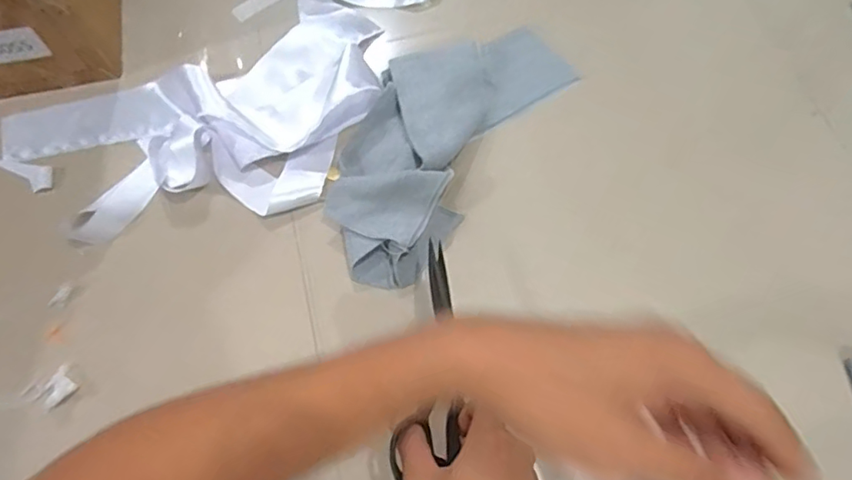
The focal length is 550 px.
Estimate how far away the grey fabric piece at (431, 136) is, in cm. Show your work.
Edge pixels: (539, 38), (350, 275)
Real size: about 32.6 cm
Apparent size = sqrt((539 - 350)^2 + (275 - 38)^2) = 303 px
Distance = focal length * real size / apparent size = 550 * 32.6 / 303 = 59.2 cm
